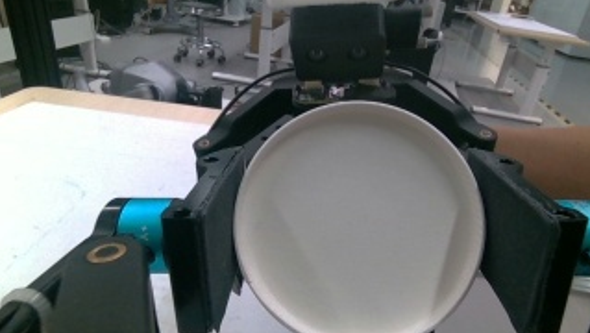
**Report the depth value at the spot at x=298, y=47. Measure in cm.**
17.3 cm.

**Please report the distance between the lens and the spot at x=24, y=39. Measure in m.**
1.210 m.

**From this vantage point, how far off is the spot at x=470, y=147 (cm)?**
16.6 cm.

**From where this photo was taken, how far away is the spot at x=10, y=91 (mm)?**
2205 mm.

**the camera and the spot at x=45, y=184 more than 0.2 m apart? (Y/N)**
Y.

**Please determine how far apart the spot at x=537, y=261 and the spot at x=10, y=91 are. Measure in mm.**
2670 mm.

